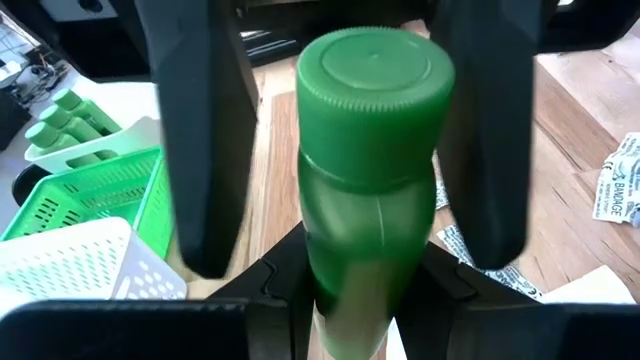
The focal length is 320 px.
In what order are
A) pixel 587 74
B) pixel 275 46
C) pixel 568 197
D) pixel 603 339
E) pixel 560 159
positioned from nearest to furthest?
pixel 603 339
pixel 568 197
pixel 560 159
pixel 587 74
pixel 275 46

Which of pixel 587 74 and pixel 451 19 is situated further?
pixel 587 74

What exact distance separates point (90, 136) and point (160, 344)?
414 millimetres

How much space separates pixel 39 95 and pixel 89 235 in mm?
3936

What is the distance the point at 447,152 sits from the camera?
6.0 centimetres

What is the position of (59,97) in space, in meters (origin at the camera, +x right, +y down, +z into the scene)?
(-0.290, -0.094, 0.354)

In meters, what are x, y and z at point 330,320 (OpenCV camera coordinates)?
(0.002, 0.035, 0.083)

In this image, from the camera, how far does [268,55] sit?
481mm

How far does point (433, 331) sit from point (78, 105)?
443mm

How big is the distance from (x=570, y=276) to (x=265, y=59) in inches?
17.46

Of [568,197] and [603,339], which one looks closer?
[603,339]

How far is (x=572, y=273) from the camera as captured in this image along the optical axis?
0.665 feet

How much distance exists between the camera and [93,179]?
1.123 feet

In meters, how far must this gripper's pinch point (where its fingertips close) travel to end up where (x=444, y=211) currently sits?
0.171

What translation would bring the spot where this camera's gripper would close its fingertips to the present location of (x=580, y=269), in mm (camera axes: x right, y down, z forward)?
(154, 36, 94)

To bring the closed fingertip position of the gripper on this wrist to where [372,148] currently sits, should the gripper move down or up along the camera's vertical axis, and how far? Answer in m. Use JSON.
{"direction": "up", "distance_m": 0.024}

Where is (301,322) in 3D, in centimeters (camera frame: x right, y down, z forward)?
(-0.5, 3.2, 7.3)

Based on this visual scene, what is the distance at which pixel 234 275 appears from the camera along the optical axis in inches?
10.62

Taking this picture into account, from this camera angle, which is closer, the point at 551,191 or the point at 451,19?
the point at 451,19

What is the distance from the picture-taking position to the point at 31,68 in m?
3.255

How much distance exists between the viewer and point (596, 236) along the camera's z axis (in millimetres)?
213

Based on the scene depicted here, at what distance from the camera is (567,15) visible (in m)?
0.107

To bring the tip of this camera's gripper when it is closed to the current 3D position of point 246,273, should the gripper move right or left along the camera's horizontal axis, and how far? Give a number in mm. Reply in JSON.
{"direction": "left", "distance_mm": 26}

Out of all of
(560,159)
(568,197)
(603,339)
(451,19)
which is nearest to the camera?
(603,339)

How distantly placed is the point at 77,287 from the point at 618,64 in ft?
1.749

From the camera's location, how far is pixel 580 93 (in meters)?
0.291

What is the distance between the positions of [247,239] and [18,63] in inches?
168.74
